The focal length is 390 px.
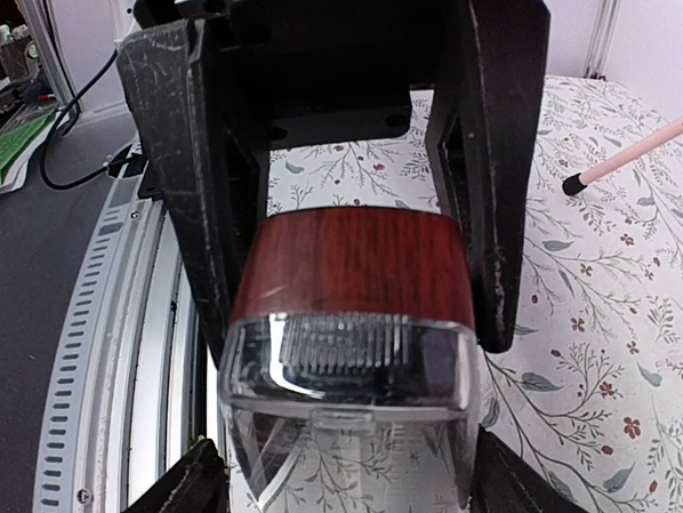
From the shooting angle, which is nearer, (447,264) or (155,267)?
(447,264)

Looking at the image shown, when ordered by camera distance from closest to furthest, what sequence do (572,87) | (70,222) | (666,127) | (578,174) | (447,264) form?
(447,264) → (666,127) → (578,174) → (70,222) → (572,87)

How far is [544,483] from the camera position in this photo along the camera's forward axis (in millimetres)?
63

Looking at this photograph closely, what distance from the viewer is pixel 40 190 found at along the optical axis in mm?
422

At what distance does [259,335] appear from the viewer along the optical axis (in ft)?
0.185

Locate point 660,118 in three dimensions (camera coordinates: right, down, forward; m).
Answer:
(0.570, -0.247, 0.503)

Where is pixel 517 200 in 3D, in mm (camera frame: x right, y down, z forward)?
(35, -11, 71)

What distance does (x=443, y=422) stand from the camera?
56mm

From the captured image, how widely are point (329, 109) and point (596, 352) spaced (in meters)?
0.267

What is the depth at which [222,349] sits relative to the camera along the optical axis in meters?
0.076

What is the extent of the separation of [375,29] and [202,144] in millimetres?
49

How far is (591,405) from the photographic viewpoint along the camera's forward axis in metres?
0.222

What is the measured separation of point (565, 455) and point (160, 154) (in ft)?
0.887

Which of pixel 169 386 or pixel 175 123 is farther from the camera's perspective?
pixel 169 386

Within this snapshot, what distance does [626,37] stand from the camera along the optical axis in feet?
1.739

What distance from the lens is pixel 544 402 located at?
0.229 metres

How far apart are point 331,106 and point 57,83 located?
67.0 centimetres

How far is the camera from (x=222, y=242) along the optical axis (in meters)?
0.076

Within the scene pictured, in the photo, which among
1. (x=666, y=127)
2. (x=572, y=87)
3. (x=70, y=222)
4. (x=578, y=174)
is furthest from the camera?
(x=572, y=87)

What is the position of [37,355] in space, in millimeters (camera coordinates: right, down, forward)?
(-267, 87, 262)

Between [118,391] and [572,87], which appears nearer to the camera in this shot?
[118,391]

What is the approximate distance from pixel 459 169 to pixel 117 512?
10.77 inches
